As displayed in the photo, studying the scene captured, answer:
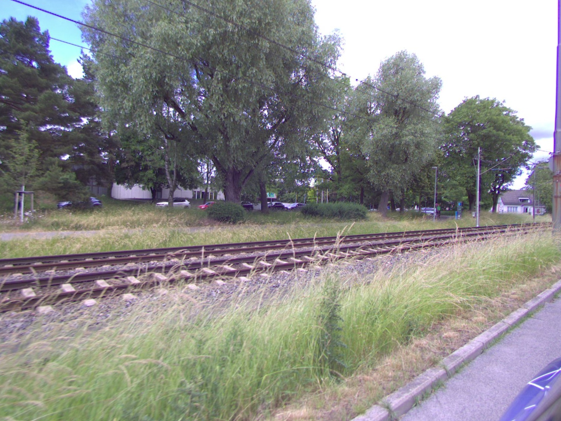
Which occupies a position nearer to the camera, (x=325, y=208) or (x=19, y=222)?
(x=19, y=222)

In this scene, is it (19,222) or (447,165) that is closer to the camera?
(19,222)

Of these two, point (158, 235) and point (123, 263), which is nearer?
point (123, 263)

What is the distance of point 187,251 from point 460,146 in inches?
1932

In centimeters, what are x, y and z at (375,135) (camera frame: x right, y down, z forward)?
(996, -768, 3816)

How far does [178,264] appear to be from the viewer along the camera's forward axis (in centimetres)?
864

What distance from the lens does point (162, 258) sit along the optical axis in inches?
400

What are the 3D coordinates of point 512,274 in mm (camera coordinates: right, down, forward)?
(4427, 1176, 7134)

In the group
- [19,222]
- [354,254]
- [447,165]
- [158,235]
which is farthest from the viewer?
[447,165]

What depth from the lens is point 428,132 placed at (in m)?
37.1

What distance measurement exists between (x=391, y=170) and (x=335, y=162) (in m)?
9.22

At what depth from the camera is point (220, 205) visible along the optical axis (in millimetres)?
24067

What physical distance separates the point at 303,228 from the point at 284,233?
10.6ft

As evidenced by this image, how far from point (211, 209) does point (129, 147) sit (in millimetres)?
25491

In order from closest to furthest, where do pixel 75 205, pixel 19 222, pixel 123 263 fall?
1. pixel 123 263
2. pixel 19 222
3. pixel 75 205

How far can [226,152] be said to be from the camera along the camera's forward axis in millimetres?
22659

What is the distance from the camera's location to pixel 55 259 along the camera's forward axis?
9.57 metres

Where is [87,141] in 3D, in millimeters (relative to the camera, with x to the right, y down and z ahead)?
(-15195, -5217, 26753)

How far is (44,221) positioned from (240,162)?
11937mm

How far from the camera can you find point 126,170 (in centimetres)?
4439

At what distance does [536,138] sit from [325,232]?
4854 cm

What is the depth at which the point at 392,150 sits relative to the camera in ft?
128

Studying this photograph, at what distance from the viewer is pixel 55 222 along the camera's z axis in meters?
18.1
